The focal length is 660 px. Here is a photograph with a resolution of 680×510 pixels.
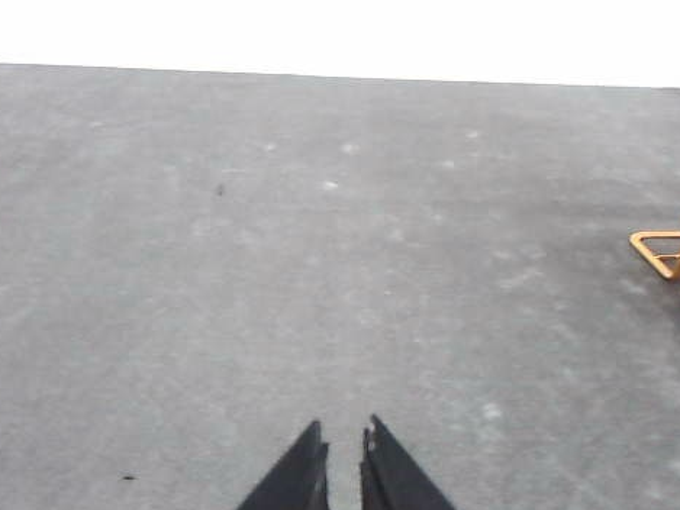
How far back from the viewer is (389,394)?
29.2cm

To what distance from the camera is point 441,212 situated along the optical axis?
451 millimetres

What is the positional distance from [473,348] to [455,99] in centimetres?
40.2

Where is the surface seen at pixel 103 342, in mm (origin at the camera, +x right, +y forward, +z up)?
(-113, 314, -42)

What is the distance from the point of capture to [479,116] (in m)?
0.62

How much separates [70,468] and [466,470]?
15.3 cm

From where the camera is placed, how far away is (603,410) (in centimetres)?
29.0

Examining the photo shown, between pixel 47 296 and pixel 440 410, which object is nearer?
pixel 440 410

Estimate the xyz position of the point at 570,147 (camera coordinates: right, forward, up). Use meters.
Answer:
(0.197, 0.567, 0.092)

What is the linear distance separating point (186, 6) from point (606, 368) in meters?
0.55

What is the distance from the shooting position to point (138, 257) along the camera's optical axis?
0.38 meters

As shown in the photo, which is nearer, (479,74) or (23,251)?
(23,251)

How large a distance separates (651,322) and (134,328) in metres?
0.27

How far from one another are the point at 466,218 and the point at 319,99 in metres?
0.26

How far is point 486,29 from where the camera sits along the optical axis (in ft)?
2.27

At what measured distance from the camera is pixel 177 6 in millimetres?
676

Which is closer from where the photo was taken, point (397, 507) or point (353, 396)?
point (397, 507)

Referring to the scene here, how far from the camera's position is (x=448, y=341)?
329 millimetres

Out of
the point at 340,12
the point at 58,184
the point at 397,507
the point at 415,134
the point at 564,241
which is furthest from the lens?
the point at 340,12

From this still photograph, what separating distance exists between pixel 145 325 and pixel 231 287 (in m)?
0.05

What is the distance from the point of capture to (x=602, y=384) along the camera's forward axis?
0.999ft

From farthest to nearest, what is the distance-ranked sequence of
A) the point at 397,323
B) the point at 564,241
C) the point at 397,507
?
the point at 564,241, the point at 397,323, the point at 397,507

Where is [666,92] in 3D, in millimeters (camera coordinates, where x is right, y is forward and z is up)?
(350, 716, 175)
